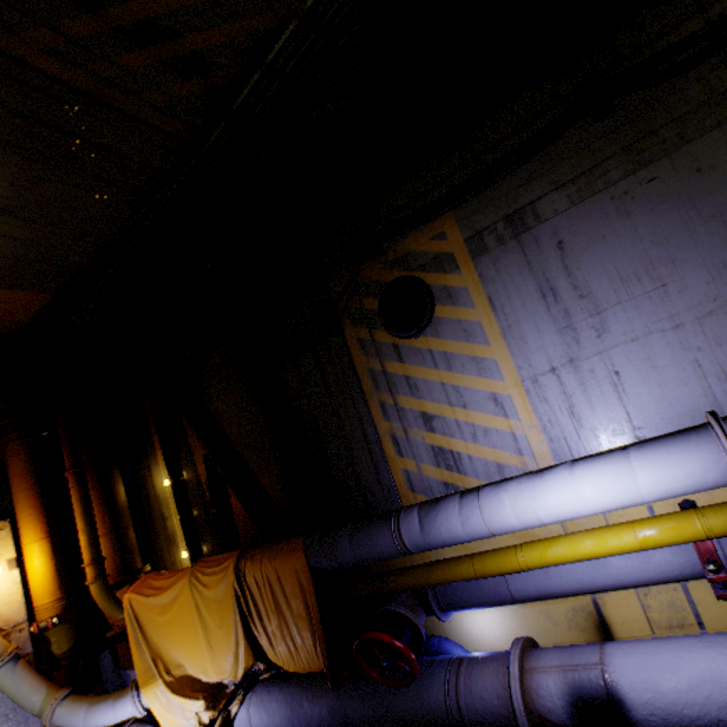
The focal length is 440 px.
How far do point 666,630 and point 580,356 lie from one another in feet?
9.56

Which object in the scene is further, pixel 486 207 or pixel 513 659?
pixel 486 207

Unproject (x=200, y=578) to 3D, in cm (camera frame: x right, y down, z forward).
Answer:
(-226, 301, 624)

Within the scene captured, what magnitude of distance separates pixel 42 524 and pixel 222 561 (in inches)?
133

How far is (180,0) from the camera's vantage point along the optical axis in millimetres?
3907

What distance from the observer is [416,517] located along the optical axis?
4513 millimetres

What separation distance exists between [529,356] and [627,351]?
39.3 inches

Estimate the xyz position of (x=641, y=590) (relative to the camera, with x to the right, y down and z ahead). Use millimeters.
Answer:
(2904, 2363, 4396)

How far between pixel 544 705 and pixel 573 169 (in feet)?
17.3

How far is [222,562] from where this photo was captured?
6108 mm

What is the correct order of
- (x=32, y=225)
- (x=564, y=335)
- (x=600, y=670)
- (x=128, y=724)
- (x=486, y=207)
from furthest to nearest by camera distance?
1. (x=128, y=724)
2. (x=32, y=225)
3. (x=486, y=207)
4. (x=564, y=335)
5. (x=600, y=670)

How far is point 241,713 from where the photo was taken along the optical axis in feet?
18.9

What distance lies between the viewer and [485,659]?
4325 mm

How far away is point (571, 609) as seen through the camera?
15.6 feet

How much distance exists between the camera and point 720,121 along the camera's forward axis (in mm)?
4105

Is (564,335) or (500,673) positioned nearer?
(500,673)

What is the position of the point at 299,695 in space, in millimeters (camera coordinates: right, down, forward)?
(-755, 4040, 5315)

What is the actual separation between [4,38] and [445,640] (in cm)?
740

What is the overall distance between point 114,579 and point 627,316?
336 inches

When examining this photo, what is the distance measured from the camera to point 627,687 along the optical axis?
3.43m

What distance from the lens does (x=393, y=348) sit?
600 cm

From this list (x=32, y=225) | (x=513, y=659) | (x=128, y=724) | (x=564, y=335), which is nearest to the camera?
(x=513, y=659)

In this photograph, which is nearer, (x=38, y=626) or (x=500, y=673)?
(x=500, y=673)
